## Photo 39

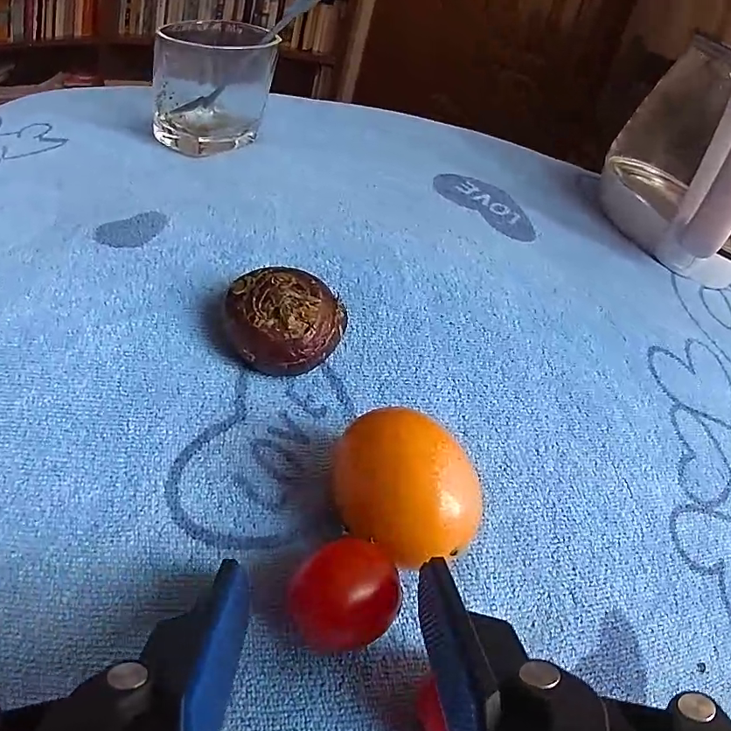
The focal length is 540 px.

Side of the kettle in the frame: right.
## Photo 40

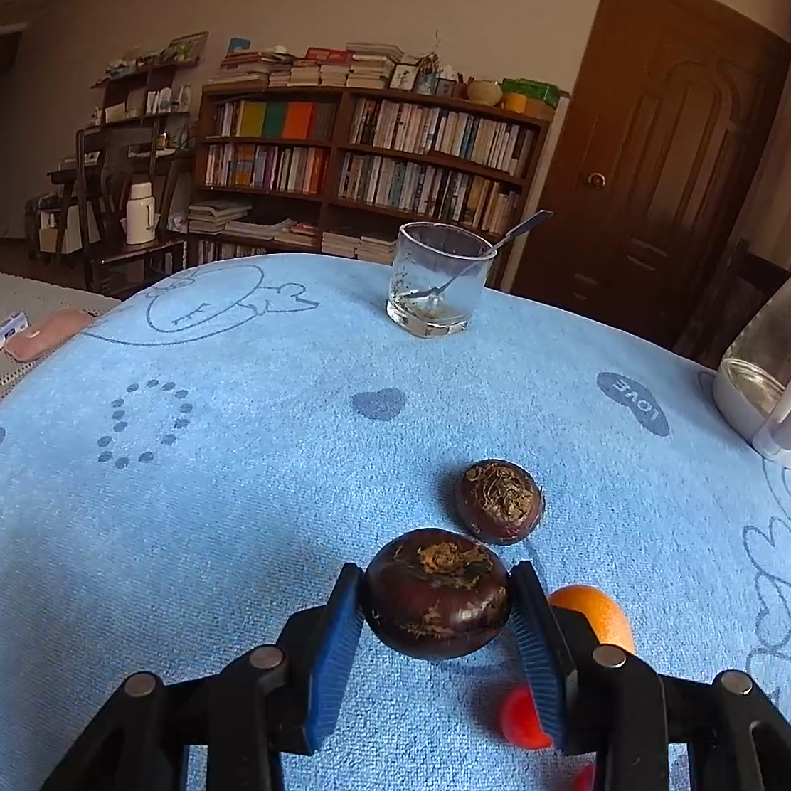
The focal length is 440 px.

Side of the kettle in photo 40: left.
